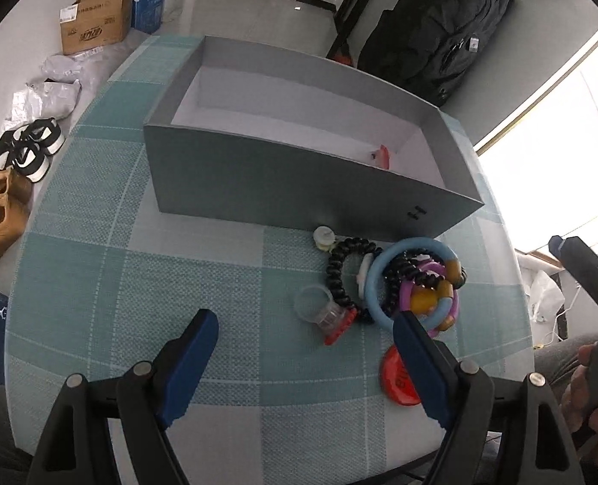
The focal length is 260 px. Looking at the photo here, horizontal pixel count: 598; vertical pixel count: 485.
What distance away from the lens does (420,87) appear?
41.9 cm

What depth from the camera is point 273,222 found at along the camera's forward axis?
0.477ft

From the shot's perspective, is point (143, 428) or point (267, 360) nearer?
point (143, 428)

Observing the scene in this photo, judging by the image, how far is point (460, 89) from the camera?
1.375 feet

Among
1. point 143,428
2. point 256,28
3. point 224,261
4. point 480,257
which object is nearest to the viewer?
point 143,428

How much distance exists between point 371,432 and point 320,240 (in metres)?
0.115

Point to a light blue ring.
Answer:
(375, 292)

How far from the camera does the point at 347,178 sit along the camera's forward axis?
111mm

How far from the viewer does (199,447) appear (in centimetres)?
8.9

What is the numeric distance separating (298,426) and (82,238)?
0.150m

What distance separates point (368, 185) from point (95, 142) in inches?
6.93

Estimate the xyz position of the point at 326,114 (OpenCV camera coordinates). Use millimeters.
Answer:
(21, -98, 184)

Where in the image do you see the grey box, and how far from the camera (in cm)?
[304, 178], 11.0 cm

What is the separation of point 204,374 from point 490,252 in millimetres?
267

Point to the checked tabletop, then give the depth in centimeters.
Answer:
[133, 297], 10.9 centimeters

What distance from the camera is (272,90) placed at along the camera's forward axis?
16.3 cm

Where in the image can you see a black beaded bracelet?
[339, 271]

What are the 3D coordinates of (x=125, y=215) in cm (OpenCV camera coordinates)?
(-9.6, -1.5, 12.3)

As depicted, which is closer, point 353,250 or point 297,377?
point 297,377

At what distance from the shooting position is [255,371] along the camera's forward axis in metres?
0.115

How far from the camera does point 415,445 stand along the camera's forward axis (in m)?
0.118
